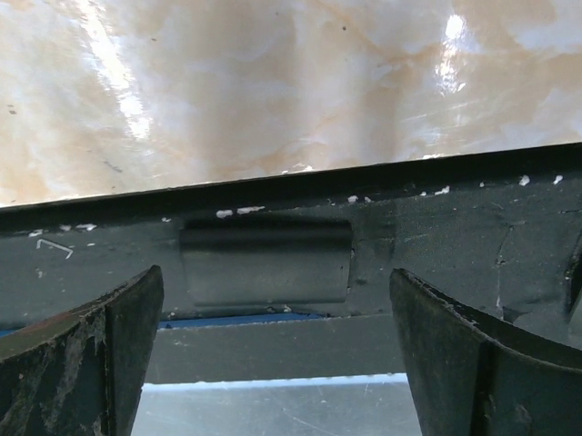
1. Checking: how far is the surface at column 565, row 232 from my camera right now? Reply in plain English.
Roughly 0.140 m.
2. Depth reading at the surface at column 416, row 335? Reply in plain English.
The camera is 0.119 m from the surface at column 416, row 335.
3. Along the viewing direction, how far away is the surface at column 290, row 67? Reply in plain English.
It's about 0.108 m away.
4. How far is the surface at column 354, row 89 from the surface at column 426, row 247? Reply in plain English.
Around 0.068 m, point to point.
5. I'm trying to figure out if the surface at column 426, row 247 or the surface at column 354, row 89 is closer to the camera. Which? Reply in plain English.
It looks like the surface at column 354, row 89 is nearer.
